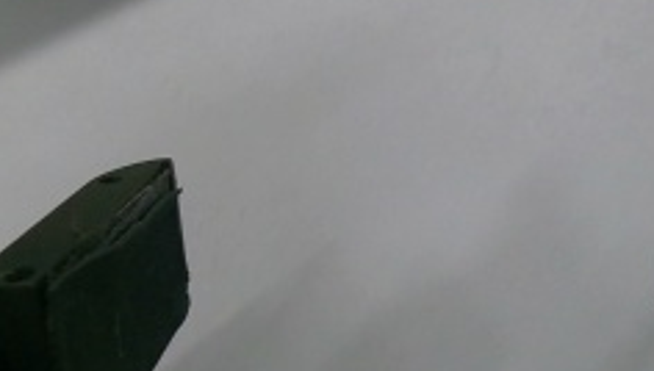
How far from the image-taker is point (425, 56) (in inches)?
6.65

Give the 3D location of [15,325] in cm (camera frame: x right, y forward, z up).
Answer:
(-3.2, 6.5, -1.4)

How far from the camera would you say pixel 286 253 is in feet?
0.45

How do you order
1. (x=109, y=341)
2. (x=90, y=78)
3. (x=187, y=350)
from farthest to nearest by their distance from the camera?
(x=90, y=78)
(x=187, y=350)
(x=109, y=341)

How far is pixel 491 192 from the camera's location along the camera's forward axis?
0.15 m

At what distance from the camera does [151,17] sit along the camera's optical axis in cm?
17.6

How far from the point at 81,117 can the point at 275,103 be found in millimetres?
48

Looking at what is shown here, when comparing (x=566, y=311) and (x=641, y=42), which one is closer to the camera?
(x=566, y=311)

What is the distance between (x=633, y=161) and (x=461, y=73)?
52 millimetres

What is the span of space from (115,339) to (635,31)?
16.9cm

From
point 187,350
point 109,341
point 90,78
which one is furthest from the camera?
point 90,78

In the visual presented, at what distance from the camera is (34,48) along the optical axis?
0.17m

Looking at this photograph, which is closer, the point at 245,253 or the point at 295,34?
the point at 245,253

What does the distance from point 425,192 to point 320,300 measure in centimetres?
3.7

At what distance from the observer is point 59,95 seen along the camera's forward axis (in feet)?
0.53

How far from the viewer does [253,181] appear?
148 millimetres

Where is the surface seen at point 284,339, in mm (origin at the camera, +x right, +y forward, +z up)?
(-9, 128, -33)

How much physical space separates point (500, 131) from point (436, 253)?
0.04 metres

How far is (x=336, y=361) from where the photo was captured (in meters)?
0.13

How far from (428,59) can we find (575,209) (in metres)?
0.06

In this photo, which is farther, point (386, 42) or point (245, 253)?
point (386, 42)

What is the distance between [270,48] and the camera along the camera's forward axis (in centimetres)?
17.0

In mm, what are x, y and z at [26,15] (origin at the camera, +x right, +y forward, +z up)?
(-82, 175, 47)
